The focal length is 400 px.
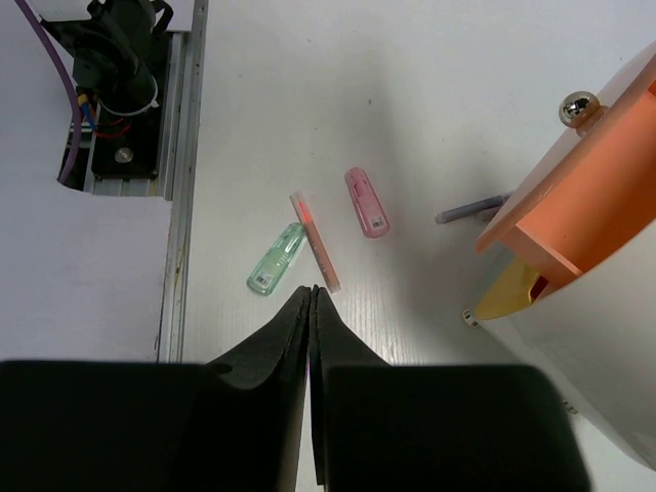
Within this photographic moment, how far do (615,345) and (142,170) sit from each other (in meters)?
0.45

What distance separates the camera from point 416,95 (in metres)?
0.51

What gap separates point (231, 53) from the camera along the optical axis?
51.1 centimetres

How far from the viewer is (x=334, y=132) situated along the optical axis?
19.08 inches

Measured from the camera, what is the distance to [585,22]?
57.4cm

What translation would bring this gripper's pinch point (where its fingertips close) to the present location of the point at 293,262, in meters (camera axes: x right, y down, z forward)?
(-0.031, -0.005, 0.282)

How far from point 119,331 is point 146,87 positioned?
0.26 m

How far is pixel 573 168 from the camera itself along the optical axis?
0.23 meters

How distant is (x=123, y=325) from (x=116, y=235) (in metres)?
0.10

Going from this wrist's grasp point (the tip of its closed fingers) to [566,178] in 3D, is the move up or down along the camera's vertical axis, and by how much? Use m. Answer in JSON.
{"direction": "up", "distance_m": 0.061}

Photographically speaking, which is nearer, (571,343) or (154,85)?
(571,343)

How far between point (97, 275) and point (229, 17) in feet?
1.22

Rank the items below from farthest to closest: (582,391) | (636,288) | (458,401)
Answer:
1. (582,391)
2. (636,288)
3. (458,401)

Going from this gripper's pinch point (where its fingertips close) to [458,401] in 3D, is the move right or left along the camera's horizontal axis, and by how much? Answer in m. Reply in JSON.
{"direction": "right", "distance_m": 0.017}

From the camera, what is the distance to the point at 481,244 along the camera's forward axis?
25.9 cm

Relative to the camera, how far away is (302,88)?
19.75 inches

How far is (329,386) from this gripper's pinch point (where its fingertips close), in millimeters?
117

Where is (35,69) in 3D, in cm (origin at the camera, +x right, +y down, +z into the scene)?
(-35.4, -22.1, 48.0)

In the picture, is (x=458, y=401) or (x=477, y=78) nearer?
(x=458, y=401)

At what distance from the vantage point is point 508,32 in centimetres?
55.7

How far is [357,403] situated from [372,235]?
1.350 feet

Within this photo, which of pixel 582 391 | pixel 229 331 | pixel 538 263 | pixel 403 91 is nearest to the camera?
pixel 538 263

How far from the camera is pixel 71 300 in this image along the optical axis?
40.0 centimetres

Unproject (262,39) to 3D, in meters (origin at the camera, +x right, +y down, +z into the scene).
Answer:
(-0.086, -0.278, 0.521)

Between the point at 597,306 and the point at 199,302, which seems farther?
the point at 199,302

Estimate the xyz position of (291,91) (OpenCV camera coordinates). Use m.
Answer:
(-0.046, -0.200, 0.499)

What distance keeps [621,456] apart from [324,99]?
19.75 inches
